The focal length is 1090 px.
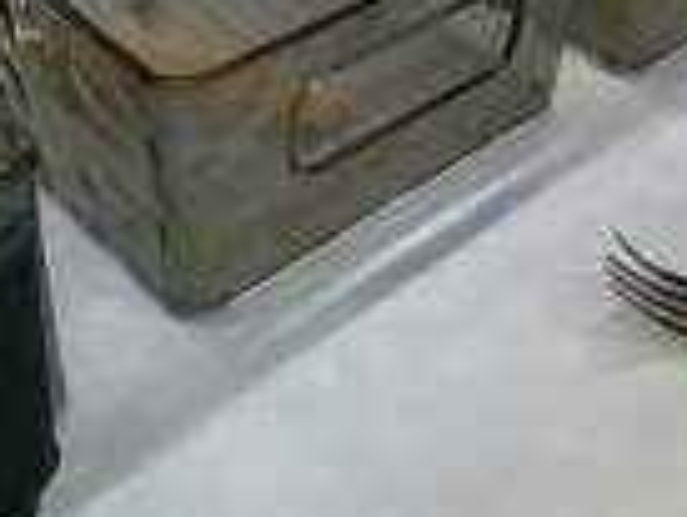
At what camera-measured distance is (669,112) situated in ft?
1.158

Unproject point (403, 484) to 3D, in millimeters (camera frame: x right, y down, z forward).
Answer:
(14, 51, 251)

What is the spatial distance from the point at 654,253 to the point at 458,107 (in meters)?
0.069

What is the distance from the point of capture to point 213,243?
0.874ft

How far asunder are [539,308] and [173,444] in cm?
10.2

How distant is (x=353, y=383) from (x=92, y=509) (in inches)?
2.67

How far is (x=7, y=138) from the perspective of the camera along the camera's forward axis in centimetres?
21.7

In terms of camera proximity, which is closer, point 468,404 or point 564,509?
point 564,509

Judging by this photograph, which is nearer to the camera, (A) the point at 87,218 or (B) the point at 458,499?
(B) the point at 458,499

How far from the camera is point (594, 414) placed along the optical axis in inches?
10.49

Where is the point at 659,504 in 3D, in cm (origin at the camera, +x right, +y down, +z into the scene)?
(7.2, 5.6, 24.9)

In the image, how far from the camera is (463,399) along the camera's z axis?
26.9 centimetres

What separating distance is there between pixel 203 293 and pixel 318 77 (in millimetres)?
63

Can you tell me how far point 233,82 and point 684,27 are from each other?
0.649 ft

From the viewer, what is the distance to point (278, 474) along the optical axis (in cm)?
25.2

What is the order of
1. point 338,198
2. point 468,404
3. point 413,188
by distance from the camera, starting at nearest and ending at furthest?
point 468,404 < point 338,198 < point 413,188

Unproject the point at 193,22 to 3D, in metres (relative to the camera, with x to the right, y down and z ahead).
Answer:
(-0.052, -0.082, 0.375)

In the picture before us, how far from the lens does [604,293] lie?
11.63 inches

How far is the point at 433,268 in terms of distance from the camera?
29.9 centimetres

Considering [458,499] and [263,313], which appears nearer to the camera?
[458,499]

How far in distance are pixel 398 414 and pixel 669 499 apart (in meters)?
0.065

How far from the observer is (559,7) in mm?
315

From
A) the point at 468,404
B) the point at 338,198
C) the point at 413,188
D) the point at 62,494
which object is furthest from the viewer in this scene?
the point at 413,188
